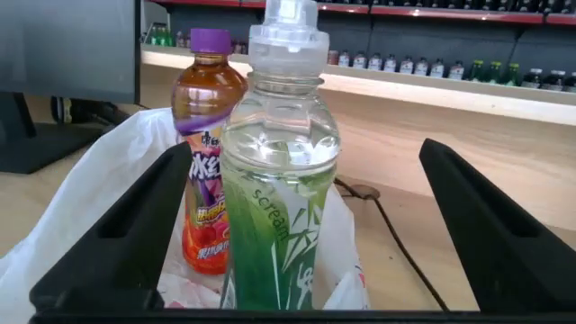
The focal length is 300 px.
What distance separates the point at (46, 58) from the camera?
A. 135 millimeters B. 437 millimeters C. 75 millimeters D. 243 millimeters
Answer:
B
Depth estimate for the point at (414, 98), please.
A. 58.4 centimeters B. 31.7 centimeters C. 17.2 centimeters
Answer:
B
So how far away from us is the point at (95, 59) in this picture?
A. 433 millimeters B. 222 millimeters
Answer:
A
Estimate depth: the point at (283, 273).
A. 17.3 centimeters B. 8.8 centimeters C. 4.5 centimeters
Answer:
A
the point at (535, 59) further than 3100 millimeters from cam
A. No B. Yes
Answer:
A
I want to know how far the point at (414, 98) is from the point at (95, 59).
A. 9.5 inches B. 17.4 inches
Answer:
B
